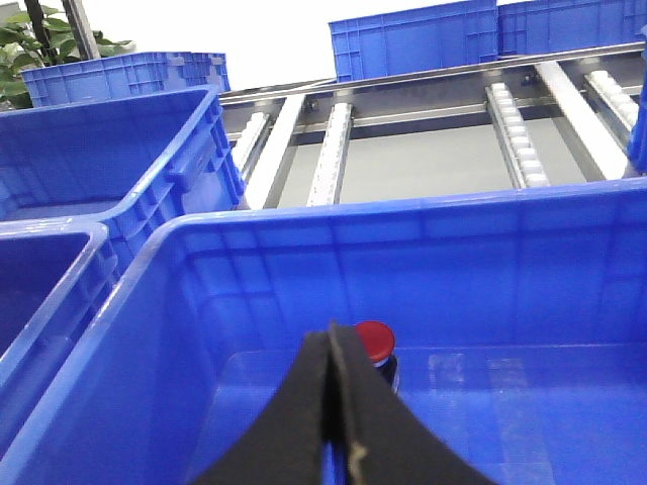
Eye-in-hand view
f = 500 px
By my estimate, the single red button at pixel (x=375, y=343) is 38.1 centimeters from the camera.
The distance from the camera to the surface at (x=492, y=21) is 127.9 centimeters.
Along the camera's viewing axis, the surface at (x=18, y=282) is 48.0 centimeters out.
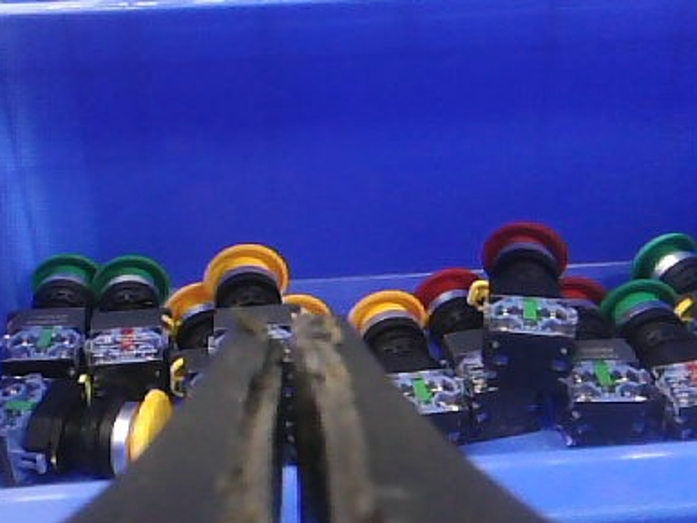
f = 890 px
By my estimate, the surface at (x=332, y=370) is 10.3 centimeters from the camera.
The distance from the camera to the surface at (x=549, y=210) is 48.6 centimeters.
Along the camera's viewing axis, the surface at (x=290, y=522) is 15.1 centimeters out.
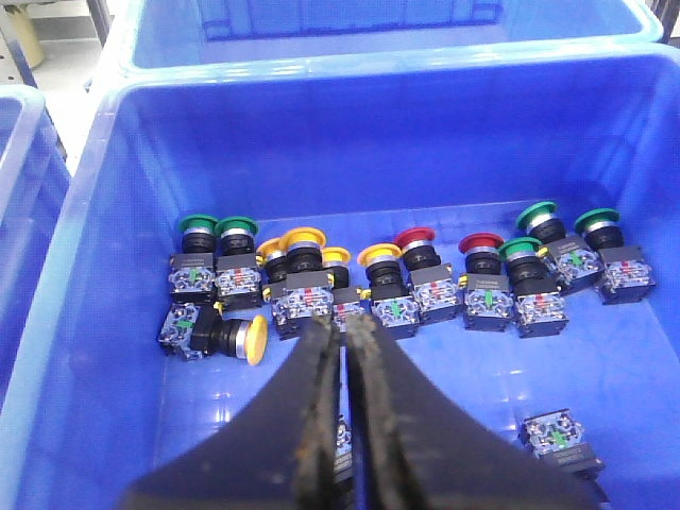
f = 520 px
By my estimate, the surface at (x=3, y=66) is 115.7 centimeters from the camera.
The distance from the camera to the surface at (x=534, y=28) is 59.9 centimeters.
Along the camera's viewing axis, the surface at (x=377, y=329) is 10.4 centimeters out.
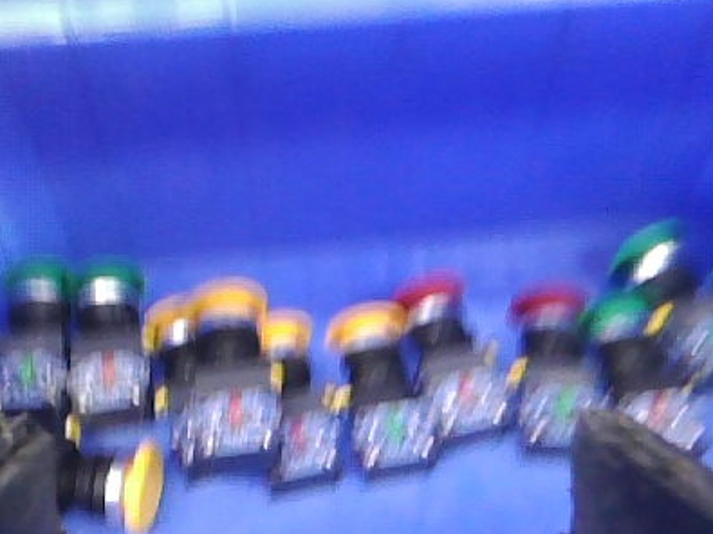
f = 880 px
By my estimate, the yellow button at pixel (x=132, y=484) is 36.4 centimeters from the camera.
The distance from the camera to the surface at (x=293, y=482) is 38.5 centimeters.
Along the camera's viewing axis, the surface at (x=699, y=480) is 8.7 centimeters out.
